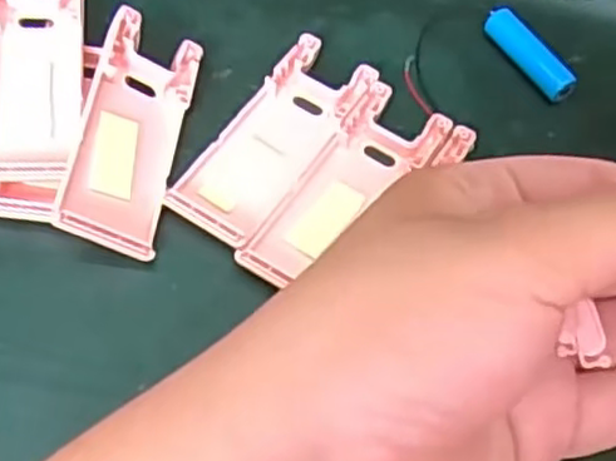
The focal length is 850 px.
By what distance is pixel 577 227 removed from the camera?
0.577 feet

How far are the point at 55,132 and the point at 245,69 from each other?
0.085 metres

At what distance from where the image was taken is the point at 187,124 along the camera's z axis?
1.136ft

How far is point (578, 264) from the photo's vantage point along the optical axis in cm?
17.5

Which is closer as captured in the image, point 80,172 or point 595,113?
point 80,172

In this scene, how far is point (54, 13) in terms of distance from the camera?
353 mm

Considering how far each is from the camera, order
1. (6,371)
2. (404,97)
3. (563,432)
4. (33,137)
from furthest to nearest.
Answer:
(404,97), (33,137), (6,371), (563,432)

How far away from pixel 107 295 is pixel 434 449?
167mm

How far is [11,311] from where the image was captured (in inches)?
12.04

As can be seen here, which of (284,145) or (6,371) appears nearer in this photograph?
(6,371)

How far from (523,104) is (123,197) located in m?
0.180

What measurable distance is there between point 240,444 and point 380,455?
0.029 m

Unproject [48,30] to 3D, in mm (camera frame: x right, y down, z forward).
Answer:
(-107, -83, 350)

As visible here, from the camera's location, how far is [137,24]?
1.138 feet

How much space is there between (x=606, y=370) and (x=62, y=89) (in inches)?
9.21

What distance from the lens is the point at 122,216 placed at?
0.317m

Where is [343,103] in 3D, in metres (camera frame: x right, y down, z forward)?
(0.015, -0.053, 0.353)

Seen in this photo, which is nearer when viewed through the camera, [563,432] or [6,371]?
[563,432]

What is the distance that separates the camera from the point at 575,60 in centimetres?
38.5

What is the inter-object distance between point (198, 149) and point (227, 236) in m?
0.045

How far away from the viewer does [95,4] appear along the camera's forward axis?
37.3 cm

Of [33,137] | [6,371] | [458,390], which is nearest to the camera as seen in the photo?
[458,390]

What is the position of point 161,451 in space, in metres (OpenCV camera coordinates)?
(-0.029, 0.044, 0.169)
